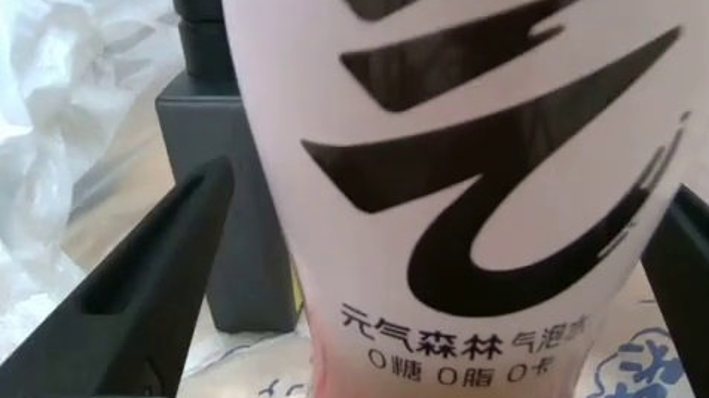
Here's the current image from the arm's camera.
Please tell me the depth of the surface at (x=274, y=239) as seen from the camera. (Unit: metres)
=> Roughly 0.183 m from the viewpoint.
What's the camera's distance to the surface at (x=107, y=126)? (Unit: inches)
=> Estimated at 8.0 in.
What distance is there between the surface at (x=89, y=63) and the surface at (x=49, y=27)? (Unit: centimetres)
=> Approximately 1.7 cm.
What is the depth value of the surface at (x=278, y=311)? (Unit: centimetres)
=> Around 20.1 cm.
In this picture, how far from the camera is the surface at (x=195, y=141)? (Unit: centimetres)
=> I'd estimate 16.4 cm.
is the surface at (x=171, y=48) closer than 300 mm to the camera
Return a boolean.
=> True
